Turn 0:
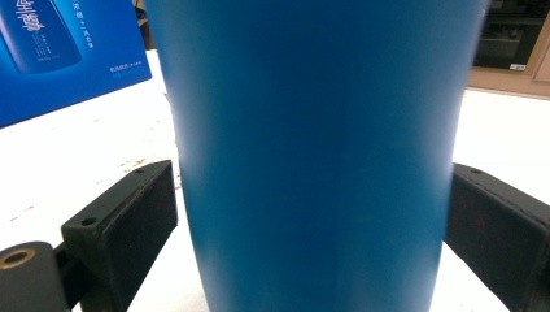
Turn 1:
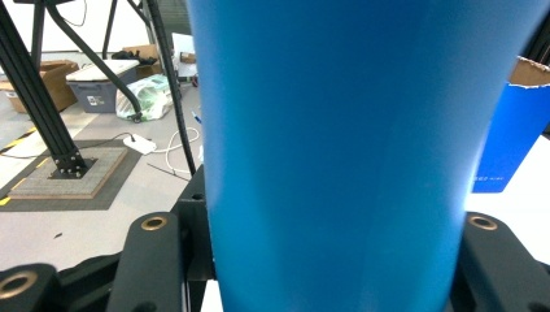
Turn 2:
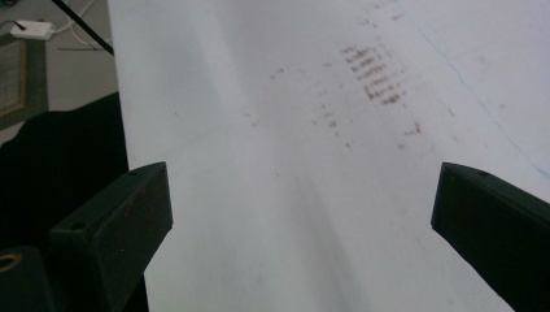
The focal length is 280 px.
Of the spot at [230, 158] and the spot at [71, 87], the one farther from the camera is the spot at [71, 87].
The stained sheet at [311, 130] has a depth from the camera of 24.4 cm.
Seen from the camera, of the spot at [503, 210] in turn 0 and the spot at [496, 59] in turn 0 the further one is the spot at [496, 59] in turn 0.
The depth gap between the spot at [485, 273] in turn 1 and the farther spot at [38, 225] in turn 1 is 120.7 cm.
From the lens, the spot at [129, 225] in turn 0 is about 6.6 cm away.
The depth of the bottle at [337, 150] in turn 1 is 4.3 cm.
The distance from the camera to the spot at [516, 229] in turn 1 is 34.0 cm.
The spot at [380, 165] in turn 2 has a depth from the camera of 22.3 cm.
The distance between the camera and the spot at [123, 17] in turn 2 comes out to 33.7 cm.
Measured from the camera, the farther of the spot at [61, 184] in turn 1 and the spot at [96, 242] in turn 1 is the spot at [61, 184] in turn 1.
